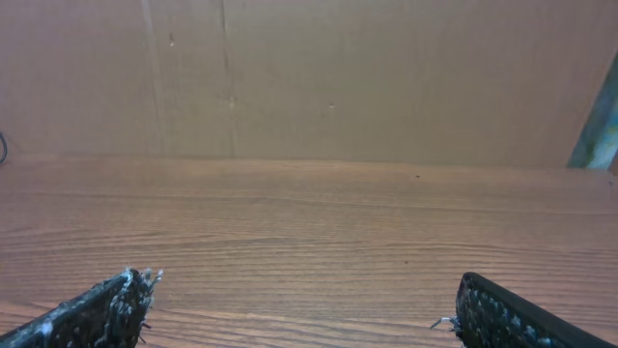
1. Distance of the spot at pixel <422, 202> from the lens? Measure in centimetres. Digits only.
49.4
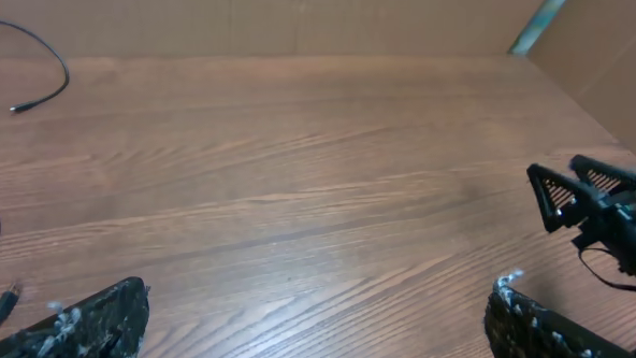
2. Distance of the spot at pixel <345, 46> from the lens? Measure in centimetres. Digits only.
83.2
